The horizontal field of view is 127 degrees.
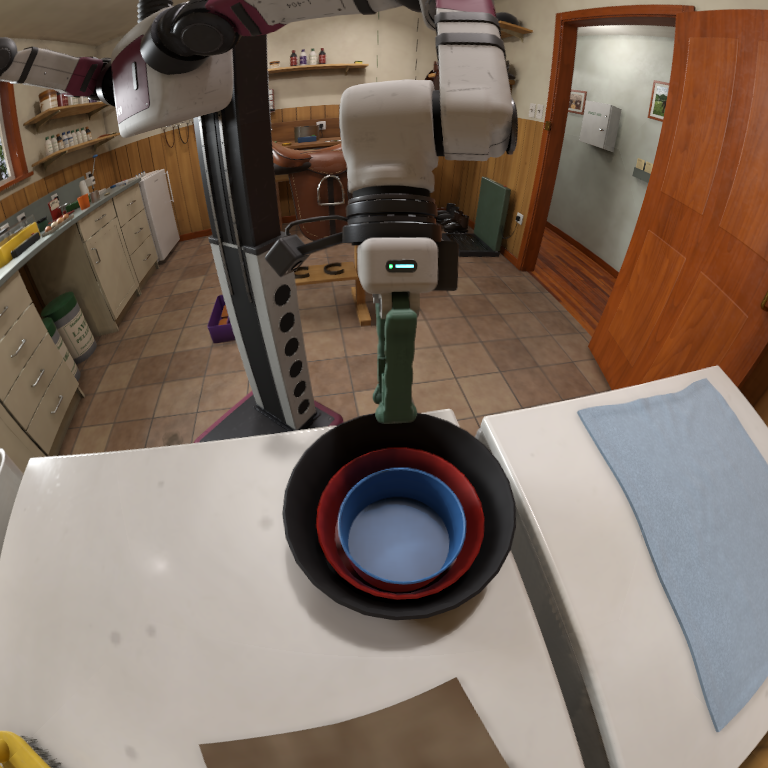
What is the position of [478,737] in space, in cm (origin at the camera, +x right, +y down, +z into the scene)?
(7.1, 26.6, 15.7)

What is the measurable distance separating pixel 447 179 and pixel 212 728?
4.06m

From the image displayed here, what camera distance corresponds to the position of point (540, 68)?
5.112ft

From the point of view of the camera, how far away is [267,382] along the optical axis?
1.01 meters

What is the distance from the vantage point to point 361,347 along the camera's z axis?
181.0cm

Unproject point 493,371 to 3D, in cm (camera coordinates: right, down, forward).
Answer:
(55.6, -6.4, 170.6)

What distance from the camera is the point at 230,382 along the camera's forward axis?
1.60 metres

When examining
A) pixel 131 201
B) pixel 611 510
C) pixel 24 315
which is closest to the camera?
pixel 611 510

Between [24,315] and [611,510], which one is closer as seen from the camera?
[611,510]

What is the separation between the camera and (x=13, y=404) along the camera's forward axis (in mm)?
887

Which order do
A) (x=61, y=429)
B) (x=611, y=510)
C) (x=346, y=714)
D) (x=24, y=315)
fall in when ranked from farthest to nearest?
(x=61, y=429)
(x=24, y=315)
(x=611, y=510)
(x=346, y=714)

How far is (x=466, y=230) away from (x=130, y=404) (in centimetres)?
314.9

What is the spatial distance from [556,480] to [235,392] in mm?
1522

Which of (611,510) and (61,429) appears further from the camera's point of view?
(61,429)

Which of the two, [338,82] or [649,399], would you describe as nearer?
[649,399]

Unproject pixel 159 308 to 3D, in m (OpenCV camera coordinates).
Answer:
(-1.625, -0.546, 2.113)

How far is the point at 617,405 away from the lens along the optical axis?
1.303 feet

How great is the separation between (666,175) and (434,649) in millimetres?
1858

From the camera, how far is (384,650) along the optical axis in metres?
0.21

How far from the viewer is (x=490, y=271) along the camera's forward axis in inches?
99.56

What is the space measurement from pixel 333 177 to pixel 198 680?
1.66 m

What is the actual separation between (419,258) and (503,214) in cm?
277.5

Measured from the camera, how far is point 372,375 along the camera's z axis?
166.2 cm
